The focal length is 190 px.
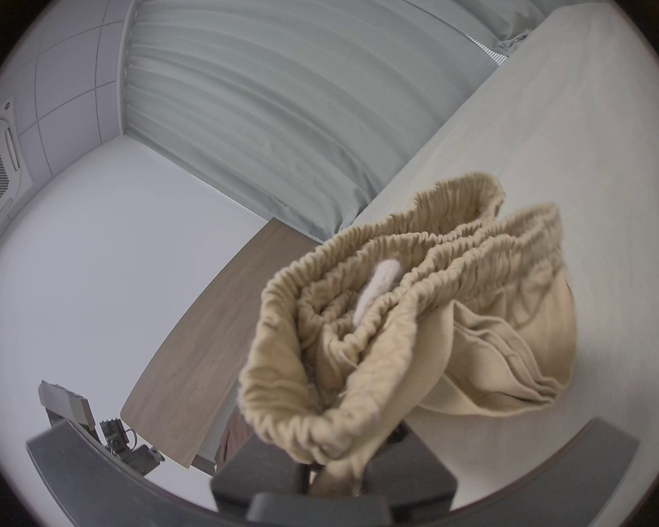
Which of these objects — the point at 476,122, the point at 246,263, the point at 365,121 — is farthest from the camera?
the point at 246,263

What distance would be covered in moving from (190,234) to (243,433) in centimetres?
118.4

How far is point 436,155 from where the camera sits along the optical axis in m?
0.49

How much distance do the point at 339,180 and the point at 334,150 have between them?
0.17m

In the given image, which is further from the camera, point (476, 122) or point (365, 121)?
point (365, 121)

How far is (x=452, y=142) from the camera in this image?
42.0 centimetres

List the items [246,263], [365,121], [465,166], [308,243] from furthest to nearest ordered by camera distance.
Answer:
[308,243] → [246,263] → [365,121] → [465,166]

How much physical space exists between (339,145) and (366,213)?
398 mm

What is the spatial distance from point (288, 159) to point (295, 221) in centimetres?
42.5

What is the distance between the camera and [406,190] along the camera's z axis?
0.56 metres

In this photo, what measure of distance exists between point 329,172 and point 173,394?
134.5 cm

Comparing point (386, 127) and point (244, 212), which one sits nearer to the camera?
point (386, 127)

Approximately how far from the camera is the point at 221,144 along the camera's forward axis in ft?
3.49

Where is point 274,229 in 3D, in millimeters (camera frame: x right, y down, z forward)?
(-384, -237, 1313)

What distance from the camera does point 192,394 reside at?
625 mm

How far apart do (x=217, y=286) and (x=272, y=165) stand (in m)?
0.79

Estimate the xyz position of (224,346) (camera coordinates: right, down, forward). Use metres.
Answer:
(-0.510, 0.396, 0.804)

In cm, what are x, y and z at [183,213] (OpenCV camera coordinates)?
(-101.9, -35.9, 112.3)

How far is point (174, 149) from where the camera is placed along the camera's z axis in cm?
115.3

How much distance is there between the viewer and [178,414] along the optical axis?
1.796 feet

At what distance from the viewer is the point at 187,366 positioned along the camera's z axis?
68.2 cm

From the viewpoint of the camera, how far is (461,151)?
34.2 centimetres

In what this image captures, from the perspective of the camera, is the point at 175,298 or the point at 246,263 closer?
the point at 175,298
